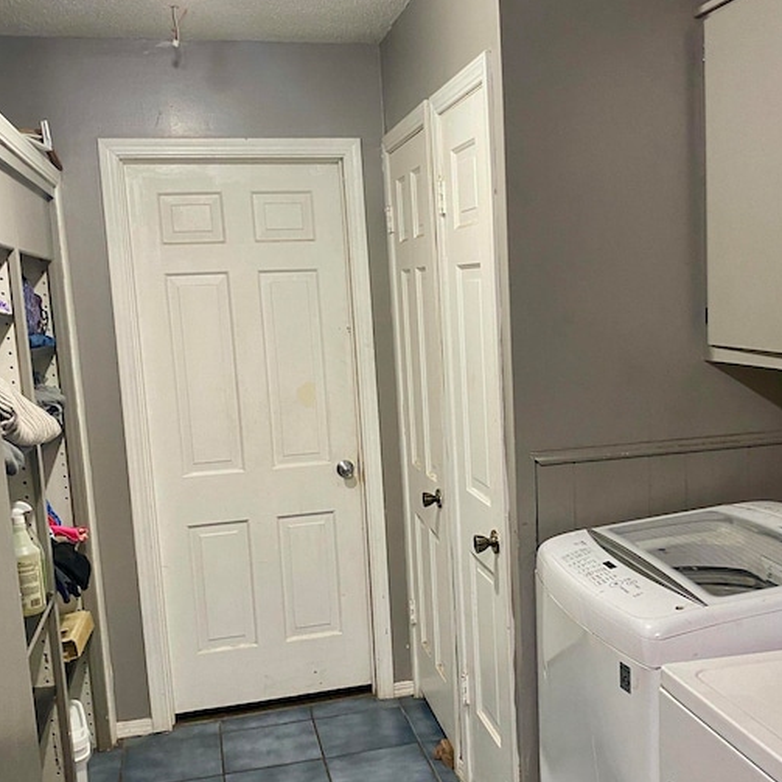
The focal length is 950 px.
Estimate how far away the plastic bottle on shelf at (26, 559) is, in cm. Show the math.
Opposite edges: (21, 502), (37, 615)
Physical size ~ 28.2 cm
Apparent size = sqrt((37 - 21)**2 + (615 - 502)**2) = 114 px
Distance = focal length * physical size / apparent size = 950 * 28.2 / 114 = 235.0 cm
